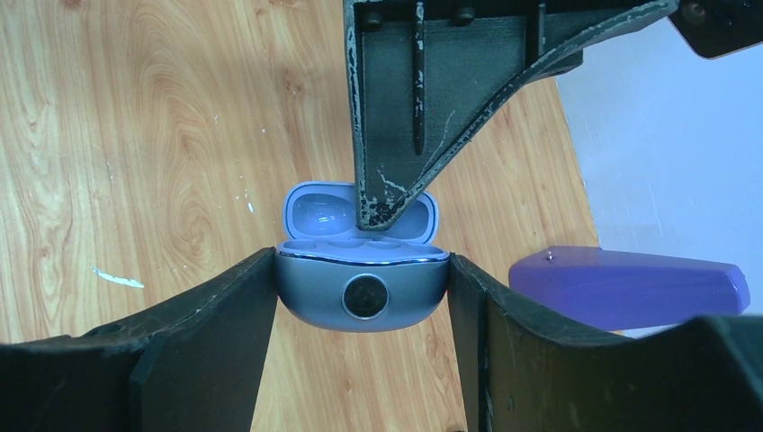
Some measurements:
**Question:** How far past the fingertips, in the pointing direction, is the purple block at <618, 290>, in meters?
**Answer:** Around 0.102 m.

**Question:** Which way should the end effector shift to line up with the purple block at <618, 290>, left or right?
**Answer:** Right.

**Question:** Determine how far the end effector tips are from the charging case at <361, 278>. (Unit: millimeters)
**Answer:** Around 21 mm.

